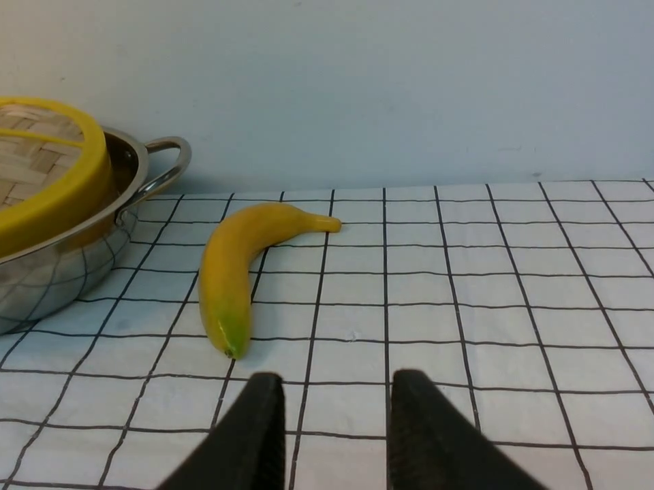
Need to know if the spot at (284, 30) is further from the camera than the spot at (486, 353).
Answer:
Yes.
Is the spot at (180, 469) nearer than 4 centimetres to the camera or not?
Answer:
No.
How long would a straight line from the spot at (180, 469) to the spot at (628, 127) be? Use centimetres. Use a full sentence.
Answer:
The direct distance between the spot at (180, 469) and the spot at (628, 127) works out to 55.1 centimetres.
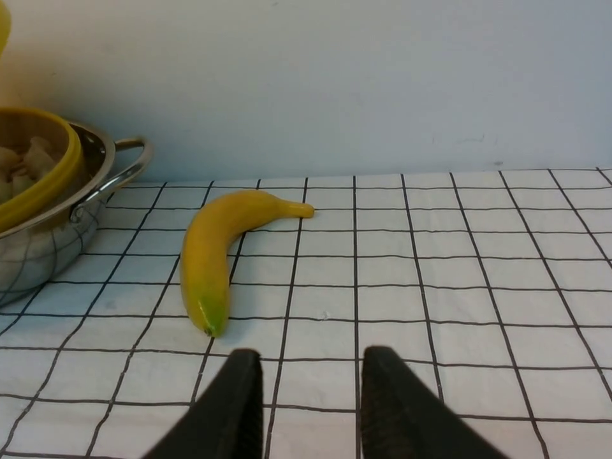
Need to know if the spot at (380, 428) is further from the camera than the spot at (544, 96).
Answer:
No.
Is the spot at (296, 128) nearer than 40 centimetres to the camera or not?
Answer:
No.
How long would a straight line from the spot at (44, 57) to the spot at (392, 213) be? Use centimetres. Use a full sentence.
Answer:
The direct distance between the spot at (44, 57) and the spot at (392, 213) works out to 34.5 centimetres.
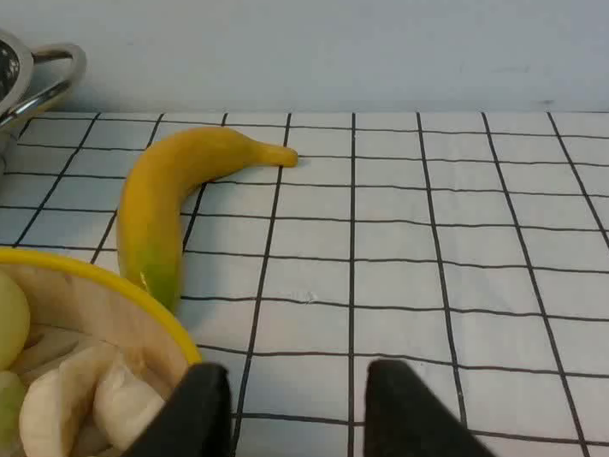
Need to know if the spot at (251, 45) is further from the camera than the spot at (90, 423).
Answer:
Yes.
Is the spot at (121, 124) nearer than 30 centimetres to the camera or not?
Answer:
No.
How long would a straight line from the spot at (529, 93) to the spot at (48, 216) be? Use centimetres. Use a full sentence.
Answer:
The direct distance between the spot at (529, 93) and the spot at (48, 216) works out to 34.4 centimetres.
